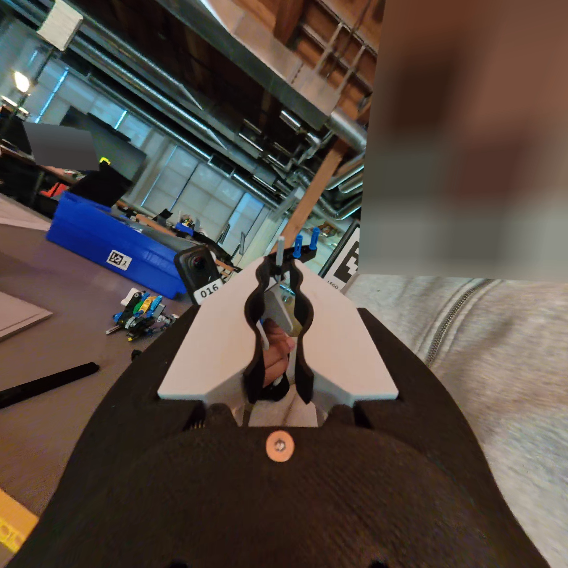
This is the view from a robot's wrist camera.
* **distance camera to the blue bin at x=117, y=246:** 500 millimetres.
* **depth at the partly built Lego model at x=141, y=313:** 312 millimetres.
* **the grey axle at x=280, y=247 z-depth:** 145 millimetres.
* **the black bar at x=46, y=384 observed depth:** 179 millimetres.
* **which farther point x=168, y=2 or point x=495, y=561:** Point x=168, y=2.
